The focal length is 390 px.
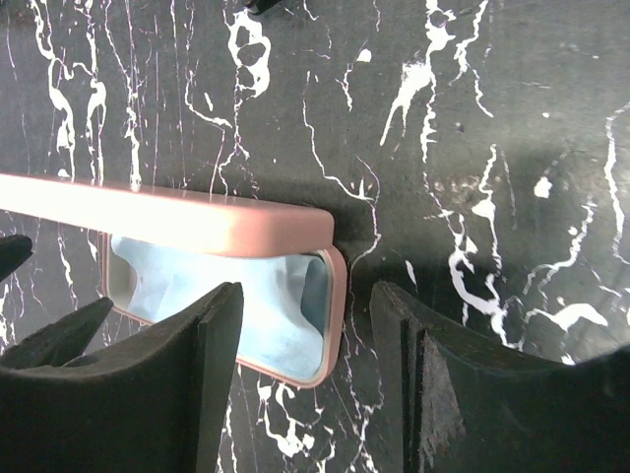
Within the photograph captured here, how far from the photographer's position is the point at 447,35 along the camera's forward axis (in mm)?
151

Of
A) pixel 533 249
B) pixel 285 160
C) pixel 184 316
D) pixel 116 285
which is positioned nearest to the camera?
pixel 184 316

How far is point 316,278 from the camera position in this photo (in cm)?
17.3

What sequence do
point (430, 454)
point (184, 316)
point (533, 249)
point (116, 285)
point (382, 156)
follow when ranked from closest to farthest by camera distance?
1. point (430, 454)
2. point (184, 316)
3. point (533, 249)
4. point (382, 156)
5. point (116, 285)

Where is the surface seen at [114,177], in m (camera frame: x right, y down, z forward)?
(-0.134, -0.041, 0.255)

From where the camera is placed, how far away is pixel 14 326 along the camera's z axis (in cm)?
34.2

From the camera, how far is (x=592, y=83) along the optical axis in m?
0.131

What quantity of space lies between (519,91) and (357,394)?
0.147 m

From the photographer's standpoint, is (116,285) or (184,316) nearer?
(184,316)

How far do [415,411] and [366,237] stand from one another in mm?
91

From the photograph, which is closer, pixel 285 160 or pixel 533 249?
pixel 533 249

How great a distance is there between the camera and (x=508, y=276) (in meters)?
0.149

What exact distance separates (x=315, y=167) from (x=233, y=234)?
0.272 ft

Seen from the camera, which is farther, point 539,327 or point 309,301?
point 309,301

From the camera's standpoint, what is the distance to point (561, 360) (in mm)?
143

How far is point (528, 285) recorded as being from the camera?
14.6cm

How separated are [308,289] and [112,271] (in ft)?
0.482

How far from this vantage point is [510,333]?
151mm

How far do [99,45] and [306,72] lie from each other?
160mm

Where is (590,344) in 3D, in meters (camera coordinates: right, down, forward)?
(0.099, 0.038, 0.139)

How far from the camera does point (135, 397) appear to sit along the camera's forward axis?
0.072 metres

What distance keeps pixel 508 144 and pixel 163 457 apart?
148 mm

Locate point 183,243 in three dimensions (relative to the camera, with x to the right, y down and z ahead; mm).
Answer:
(-40, 1, 116)
